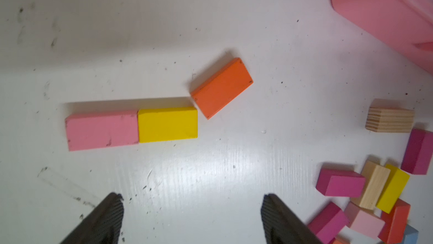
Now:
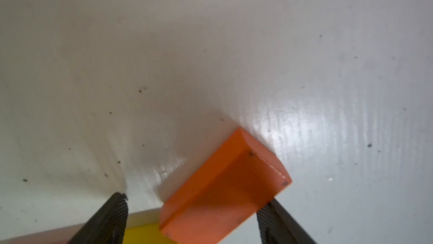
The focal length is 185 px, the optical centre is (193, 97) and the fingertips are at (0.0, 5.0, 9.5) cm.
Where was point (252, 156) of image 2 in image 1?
[241, 63]
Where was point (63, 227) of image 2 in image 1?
[128, 99]
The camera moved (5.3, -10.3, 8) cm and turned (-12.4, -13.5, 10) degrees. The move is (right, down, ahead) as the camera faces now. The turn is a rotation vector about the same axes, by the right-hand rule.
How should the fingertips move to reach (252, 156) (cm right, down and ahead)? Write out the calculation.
Same point in image 1: (241, 63)
Lens distortion: small
With the camera's turn undone = (241, 63) rotated by (12.4, 13.5, -10) degrees = (285, 0)
Disparity in y = 0 − 156 = -156 px
Pixels from centre = 0 − 97 = -97 px
Depth = (focal length × move down − pixels from centre × move ahead) ÷ disparity = (185 × (-10.3) − (-97) × 8) ÷ (-156) = (-1905.5 − (-776)) ÷ (-156) = -1129.5 ÷ (-156) = 7.2 cm
Right of the camera = (x − centre x) × depth ÷ focal length = (252 − 193) × 7.2 ÷ 185 = 2.3 cm
Down from the camera = (y − centre y) × depth ÷ focal length = (156 − 97) × 7.2 ÷ 185 = 2.3 cm
From the fingertips = (right, down, depth) − fingertips = (2.3, 2.3, 7.2) − (0.0, 5.0, 9.5) = (2.3, -2.7, -2.3) cm
Between the fingers? no
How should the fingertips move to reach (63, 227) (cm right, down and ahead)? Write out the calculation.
Same point in image 1: (128, 99)
Lens distortion: small
With the camera's turn undone = (128, 99) rotated by (12.4, 13.5, -10) degrees = (171, 67)
Disparity in y = 67 − 227 = -160 px
Pixels from centre = 67 − 97 = -30 px
Depth = (focal length × move down − pixels from centre × move ahead) ÷ disparity = (185 × (-10.3) − (-30) × 8) ÷ (-160) = (-1905.5 − (-240)) ÷ (-160) = -1665.5 ÷ (-160) = 10.4 cm
Right of the camera ≈ -7.3 cm
Down from the camera ≈ 6.8 cm
From the fingertips = (right, down, depth) − fingertips = (-7.3, 6.8, 10.4) − (0.0, 5.0, 9.5) = (-7.3, 1.8, 0.9) cm
Between the fingers? no
